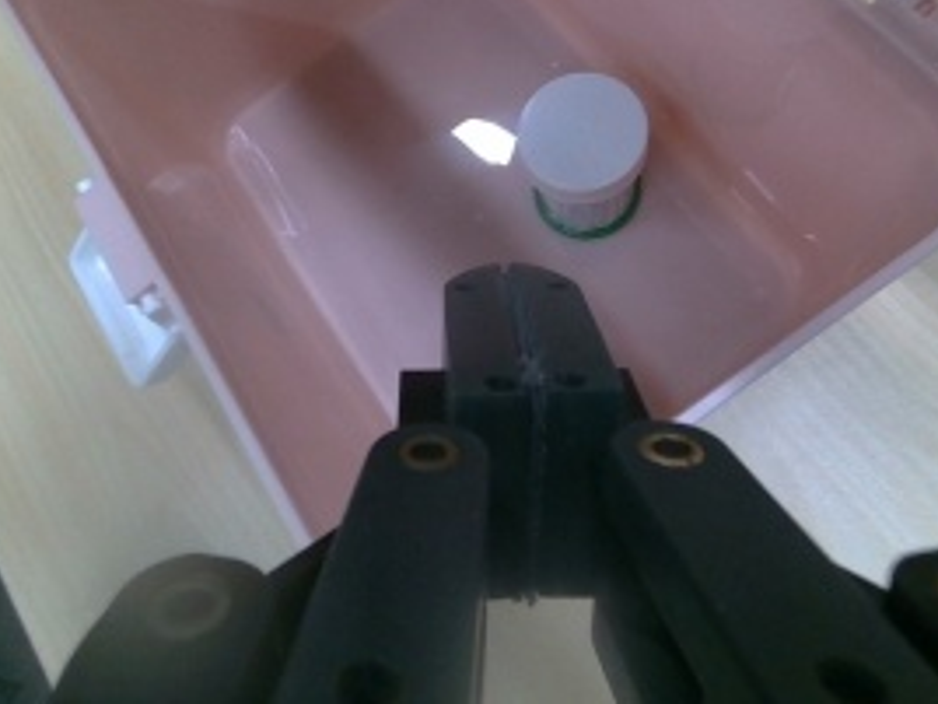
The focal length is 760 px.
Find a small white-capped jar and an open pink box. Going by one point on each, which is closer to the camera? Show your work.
Small white-capped jar: pixel (586, 141), depth ≈ 23.5 cm
Open pink box: pixel (225, 57), depth ≈ 29.2 cm
Comparison: 23.5 < 29.2
Closer: small white-capped jar
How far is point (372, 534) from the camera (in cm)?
6.3
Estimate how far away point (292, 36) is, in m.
0.31
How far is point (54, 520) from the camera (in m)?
0.30
